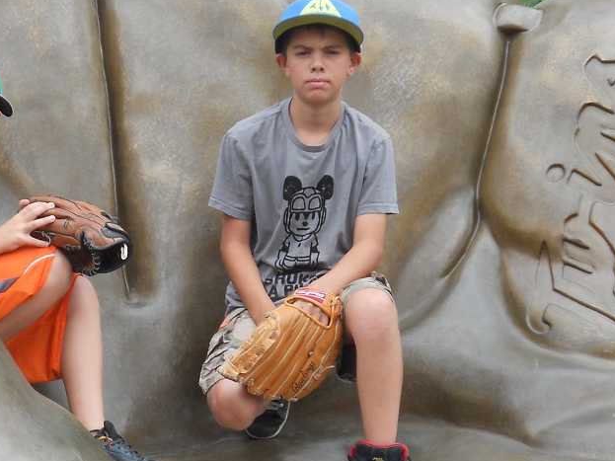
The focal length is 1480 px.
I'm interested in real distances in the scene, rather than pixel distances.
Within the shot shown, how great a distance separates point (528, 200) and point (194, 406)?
0.78 meters

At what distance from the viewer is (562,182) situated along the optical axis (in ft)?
9.71

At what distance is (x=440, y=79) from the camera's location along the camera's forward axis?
3.12 m

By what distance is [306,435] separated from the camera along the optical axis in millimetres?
2966

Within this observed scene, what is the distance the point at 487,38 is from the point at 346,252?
1.98 ft

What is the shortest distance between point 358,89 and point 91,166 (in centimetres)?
58

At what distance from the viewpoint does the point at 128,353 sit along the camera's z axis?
2.96 metres

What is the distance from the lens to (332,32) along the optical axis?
2812 millimetres

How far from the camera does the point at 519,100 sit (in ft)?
10.1

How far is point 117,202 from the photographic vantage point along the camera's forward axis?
306 cm

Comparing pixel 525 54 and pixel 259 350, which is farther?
pixel 525 54

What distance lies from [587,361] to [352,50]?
2.39ft

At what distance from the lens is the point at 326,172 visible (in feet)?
9.39

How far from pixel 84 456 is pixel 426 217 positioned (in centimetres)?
125

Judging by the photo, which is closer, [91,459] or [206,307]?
[91,459]

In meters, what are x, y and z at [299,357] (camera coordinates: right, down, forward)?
(-0.01, 0.22, 2.51)

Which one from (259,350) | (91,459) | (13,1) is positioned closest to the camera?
(91,459)

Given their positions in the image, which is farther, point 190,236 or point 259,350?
point 190,236

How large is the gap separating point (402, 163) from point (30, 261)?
2.90 feet

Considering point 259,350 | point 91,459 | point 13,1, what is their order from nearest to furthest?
point 91,459 < point 259,350 < point 13,1

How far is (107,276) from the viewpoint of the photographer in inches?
119

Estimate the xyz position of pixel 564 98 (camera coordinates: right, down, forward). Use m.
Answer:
(0.51, -0.26, 3.03)

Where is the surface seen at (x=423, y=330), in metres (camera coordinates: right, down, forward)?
(0.23, 0.20, 2.97)
